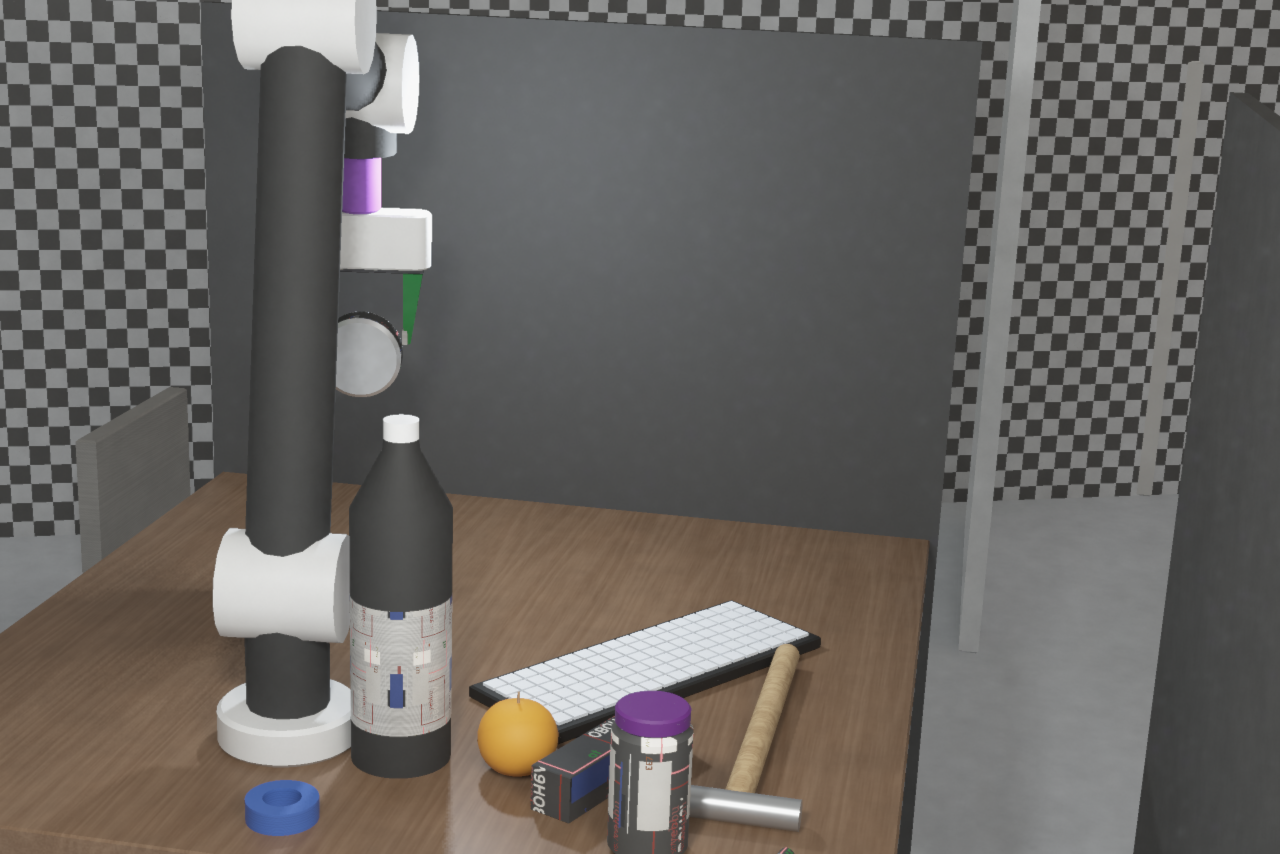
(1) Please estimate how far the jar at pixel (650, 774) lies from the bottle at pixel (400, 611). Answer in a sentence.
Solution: The jar at pixel (650, 774) and the bottle at pixel (400, 611) are 26 cm apart.
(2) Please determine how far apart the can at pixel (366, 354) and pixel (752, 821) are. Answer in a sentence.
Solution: Measured in 3D, the distance from the can at pixel (366, 354) to pixel (752, 821) is 66 cm.
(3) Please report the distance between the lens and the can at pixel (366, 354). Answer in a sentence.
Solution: The can at pixel (366, 354) is at a depth of 187 cm.
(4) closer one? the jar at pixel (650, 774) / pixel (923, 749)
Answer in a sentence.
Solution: Of the jar at pixel (650, 774) and pixel (923, 749), the one in front from the camera's view is the jar at pixel (650, 774).
